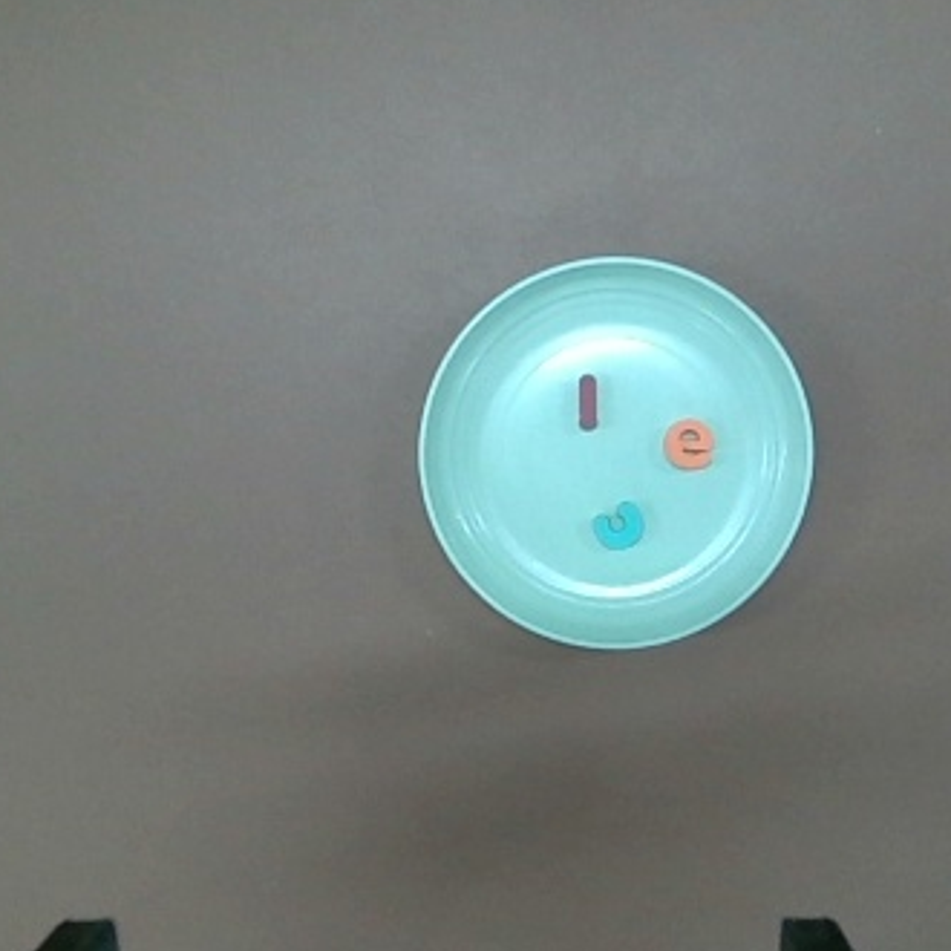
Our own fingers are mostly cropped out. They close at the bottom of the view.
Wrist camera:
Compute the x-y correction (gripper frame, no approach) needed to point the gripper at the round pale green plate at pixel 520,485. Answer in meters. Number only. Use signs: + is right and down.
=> [0.007, -0.043]
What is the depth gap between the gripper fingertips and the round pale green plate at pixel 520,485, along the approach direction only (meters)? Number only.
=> 0.423
